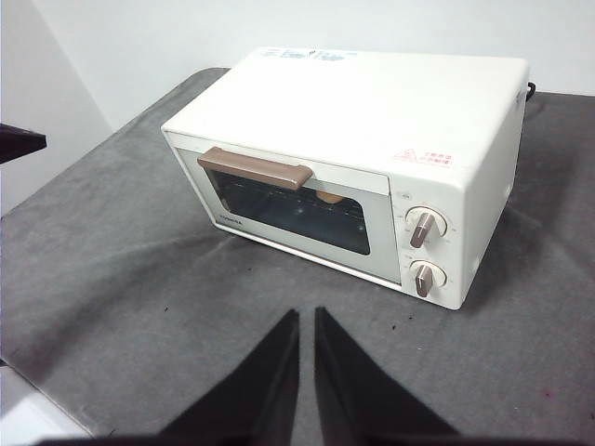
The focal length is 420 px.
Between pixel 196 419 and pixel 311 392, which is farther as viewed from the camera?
pixel 311 392

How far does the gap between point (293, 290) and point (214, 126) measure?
22.7cm

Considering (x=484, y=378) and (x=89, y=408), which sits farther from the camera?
(x=89, y=408)

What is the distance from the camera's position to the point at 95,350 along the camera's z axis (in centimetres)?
54.8

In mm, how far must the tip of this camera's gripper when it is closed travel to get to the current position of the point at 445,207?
258

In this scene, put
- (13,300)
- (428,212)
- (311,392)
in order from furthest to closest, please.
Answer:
(13,300)
(311,392)
(428,212)

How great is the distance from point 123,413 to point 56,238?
1.292 ft

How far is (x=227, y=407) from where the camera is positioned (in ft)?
0.240

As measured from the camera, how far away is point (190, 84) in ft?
3.555

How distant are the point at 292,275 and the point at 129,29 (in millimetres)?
956

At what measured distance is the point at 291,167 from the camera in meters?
0.416

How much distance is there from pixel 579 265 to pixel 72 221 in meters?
0.788

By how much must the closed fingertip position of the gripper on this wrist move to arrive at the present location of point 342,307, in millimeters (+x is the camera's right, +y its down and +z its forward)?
(45, 75, 390)

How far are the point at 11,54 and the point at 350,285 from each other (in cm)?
136.1

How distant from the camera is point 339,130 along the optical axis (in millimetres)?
416

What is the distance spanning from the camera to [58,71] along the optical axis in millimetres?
1409

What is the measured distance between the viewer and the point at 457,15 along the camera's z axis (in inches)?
27.63

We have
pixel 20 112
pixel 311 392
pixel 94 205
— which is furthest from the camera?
pixel 20 112

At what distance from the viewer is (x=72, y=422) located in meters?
0.485

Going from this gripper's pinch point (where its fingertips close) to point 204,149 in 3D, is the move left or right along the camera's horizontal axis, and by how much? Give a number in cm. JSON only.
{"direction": "left", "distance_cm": 11.9}

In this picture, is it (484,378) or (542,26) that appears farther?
(542,26)

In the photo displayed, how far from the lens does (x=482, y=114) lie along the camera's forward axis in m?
0.381

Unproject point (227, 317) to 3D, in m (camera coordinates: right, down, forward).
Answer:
(-0.100, 0.123, 0.539)

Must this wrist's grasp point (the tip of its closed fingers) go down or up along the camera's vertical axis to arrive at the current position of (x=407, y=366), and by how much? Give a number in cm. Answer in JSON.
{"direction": "down", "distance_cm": 12.3}

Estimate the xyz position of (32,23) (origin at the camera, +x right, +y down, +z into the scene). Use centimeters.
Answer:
(-84.8, -61.7, 129.9)

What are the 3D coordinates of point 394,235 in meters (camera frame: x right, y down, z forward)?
(0.089, 0.014, 0.415)

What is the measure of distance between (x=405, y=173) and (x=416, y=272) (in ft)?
0.416
